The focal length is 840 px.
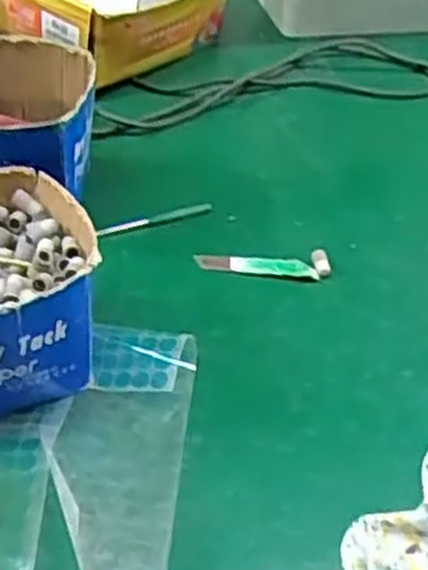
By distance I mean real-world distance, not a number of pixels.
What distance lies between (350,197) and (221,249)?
154mm

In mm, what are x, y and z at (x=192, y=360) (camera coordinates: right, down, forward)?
(-17, 59, 660)

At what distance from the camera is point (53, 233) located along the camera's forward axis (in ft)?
2.052

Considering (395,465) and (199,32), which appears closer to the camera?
(395,465)

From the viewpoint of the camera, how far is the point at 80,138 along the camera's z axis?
73.7cm

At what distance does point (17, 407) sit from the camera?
0.602 meters

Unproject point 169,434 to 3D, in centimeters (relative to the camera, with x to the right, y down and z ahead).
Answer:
(-3.3, 11.1, 61.7)

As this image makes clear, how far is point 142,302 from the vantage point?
28.21 inches

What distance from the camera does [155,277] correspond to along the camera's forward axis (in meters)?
0.744

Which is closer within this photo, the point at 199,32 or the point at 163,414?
the point at 163,414

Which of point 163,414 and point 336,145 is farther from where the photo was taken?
point 336,145

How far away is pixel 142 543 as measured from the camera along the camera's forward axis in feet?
1.791

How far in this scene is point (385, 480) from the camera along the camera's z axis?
59.9cm

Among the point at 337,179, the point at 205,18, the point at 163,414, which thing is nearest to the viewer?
the point at 163,414

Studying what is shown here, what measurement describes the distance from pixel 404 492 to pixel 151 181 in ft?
1.313

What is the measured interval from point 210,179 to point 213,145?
5.3cm

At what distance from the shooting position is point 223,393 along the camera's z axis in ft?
2.158

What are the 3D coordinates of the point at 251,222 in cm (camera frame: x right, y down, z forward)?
(3.5, -5.8, 82.2)

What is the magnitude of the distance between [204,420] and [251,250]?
0.206 meters

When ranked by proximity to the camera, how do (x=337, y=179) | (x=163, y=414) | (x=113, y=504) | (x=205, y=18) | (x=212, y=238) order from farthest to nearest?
(x=205, y=18), (x=337, y=179), (x=212, y=238), (x=163, y=414), (x=113, y=504)

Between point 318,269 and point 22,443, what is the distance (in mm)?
323

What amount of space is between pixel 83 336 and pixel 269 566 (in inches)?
8.13

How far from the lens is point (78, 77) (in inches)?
31.49
